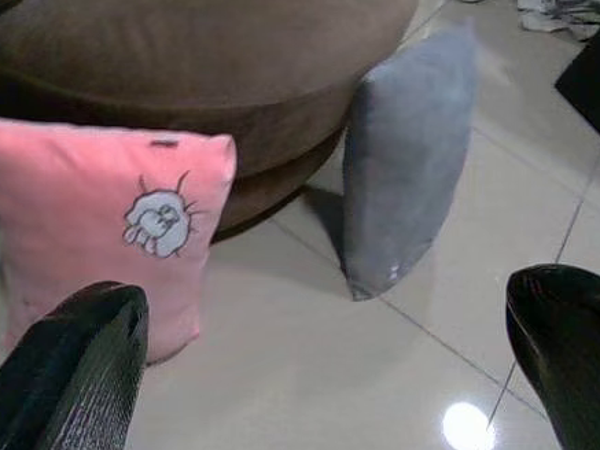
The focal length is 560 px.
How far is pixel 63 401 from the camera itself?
65mm

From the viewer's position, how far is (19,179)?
0.516 metres

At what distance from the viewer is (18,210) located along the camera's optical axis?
0.534 metres

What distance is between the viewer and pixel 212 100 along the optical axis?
0.607m

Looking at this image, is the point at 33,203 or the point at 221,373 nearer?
the point at 33,203

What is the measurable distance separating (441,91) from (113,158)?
16.97 inches

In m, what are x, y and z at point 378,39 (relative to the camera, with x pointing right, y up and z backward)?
(0.103, 0.248, -0.747)

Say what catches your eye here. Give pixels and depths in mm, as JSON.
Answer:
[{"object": "grey pillow", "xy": [404, 159], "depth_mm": 762}, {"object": "small cartoon motif", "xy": [159, 220], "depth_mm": 565}]

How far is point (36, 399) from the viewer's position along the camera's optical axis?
0.204ft

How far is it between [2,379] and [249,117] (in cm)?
59.4

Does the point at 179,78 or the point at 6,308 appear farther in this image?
the point at 6,308

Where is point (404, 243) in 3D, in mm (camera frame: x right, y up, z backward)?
(158, -28, -862)

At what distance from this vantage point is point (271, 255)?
928 mm

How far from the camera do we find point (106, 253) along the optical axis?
1.865 feet

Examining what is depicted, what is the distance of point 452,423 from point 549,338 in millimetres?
820

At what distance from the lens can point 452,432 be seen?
83.1cm

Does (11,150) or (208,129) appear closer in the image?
(11,150)

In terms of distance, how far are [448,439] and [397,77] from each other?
523 mm
